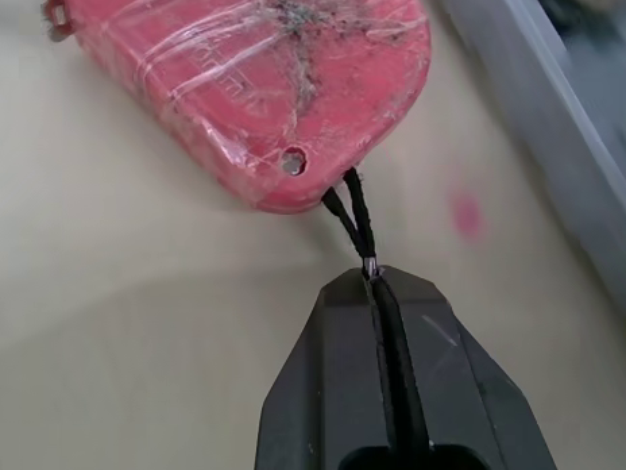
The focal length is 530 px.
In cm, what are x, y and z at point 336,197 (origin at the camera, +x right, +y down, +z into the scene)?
(0.4, -0.7, 9.9)

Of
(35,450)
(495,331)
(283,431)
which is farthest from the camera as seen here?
(495,331)

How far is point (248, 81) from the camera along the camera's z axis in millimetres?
97

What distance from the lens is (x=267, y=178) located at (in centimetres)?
9.2

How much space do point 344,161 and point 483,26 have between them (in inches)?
2.11

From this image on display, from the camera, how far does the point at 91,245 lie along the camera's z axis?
97mm

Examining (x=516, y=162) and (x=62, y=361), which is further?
(x=516, y=162)

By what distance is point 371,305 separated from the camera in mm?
87

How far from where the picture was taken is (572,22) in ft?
0.389

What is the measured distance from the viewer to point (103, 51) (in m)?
0.103

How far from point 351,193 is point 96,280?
0.049m

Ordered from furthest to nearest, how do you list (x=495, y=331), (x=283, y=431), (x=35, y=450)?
1. (x=495, y=331)
2. (x=35, y=450)
3. (x=283, y=431)

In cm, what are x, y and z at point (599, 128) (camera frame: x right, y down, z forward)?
(6.6, -2.5, 12.1)

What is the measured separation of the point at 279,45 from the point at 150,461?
0.253 feet

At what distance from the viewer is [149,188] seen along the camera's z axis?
103 mm

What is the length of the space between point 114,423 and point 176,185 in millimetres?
44

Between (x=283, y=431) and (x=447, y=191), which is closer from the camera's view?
(x=283, y=431)

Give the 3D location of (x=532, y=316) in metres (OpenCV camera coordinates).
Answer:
(0.045, 0.017, 0.108)

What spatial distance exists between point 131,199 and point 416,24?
65mm

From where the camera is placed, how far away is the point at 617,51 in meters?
0.120

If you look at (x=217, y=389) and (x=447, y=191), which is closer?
(x=217, y=389)

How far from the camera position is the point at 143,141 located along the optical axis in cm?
10.6
